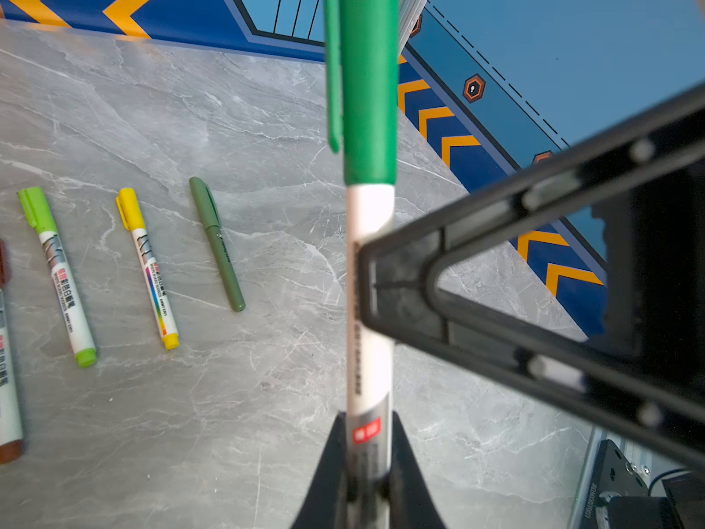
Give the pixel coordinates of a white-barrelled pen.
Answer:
(374,375)

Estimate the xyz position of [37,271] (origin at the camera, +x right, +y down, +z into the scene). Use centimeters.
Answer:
(-22.0, 0.5, 22.0)

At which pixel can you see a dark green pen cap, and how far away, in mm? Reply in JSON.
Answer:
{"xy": [369, 91], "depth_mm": 54}

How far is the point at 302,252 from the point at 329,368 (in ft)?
0.39

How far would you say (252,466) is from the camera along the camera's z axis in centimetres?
21.4

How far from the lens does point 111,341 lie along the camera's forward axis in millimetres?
217

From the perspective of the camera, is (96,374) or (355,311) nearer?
(355,311)

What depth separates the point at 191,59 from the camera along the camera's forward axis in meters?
0.41

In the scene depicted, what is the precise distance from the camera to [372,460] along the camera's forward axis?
0.220 ft

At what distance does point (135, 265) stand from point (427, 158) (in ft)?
1.57

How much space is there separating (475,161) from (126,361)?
24.33 inches

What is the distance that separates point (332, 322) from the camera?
0.970 feet

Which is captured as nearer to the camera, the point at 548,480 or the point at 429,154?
the point at 548,480

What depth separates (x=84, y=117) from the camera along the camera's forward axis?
0.30 metres

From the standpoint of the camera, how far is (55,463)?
0.18 metres

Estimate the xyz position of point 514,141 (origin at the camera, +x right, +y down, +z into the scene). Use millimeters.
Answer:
(304, -215, 532)

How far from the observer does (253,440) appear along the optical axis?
8.70 inches

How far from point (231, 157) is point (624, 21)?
1.860 ft

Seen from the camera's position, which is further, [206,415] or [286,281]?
[286,281]
